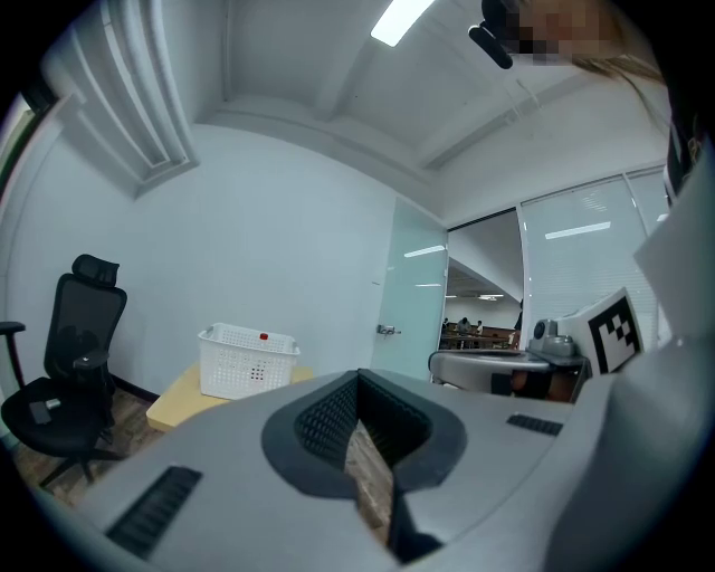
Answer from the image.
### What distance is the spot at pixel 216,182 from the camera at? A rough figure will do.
It's about 3 feet away.

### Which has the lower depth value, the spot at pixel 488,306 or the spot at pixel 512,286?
The closer one is the spot at pixel 512,286.

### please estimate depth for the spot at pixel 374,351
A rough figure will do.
About 5 feet from the camera.

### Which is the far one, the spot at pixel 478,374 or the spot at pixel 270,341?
The spot at pixel 270,341 is farther.

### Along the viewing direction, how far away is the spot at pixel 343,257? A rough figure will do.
Somewhere near 5 feet.

